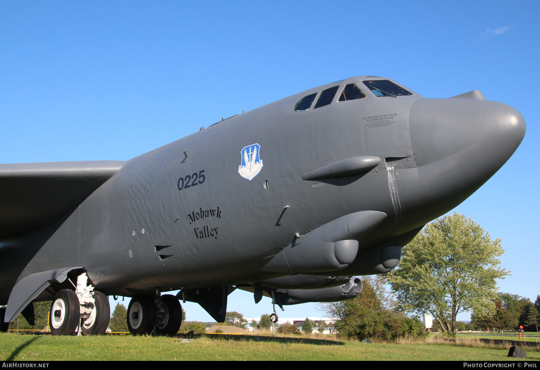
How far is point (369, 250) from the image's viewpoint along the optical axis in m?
8.58

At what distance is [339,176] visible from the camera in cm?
737

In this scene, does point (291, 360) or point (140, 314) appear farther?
point (140, 314)

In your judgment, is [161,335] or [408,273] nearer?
[161,335]

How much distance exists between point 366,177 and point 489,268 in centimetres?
3006

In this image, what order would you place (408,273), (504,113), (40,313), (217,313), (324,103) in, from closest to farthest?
(504,113) < (324,103) < (217,313) < (408,273) < (40,313)

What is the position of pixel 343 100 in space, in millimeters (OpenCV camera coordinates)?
(1341, -1544, 8031)

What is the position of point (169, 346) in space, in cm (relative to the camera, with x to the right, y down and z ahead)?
(-197, 315, 861)

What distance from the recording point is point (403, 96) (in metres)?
7.80

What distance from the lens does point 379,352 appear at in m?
9.51

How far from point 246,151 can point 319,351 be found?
404 centimetres

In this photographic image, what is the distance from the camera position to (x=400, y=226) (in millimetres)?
7570

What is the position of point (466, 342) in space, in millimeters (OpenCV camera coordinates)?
(8229, 6576, 18406)

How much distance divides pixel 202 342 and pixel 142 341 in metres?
1.25

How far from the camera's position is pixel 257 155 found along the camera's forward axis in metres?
8.48

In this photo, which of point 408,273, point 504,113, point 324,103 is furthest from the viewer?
point 408,273

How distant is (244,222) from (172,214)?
7.36 feet

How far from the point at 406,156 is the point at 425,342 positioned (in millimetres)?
14897

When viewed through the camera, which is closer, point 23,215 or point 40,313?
point 23,215

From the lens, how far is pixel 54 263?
12.7m

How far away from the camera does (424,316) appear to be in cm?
3969

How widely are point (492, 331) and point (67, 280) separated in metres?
70.1

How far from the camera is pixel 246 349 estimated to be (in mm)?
8211
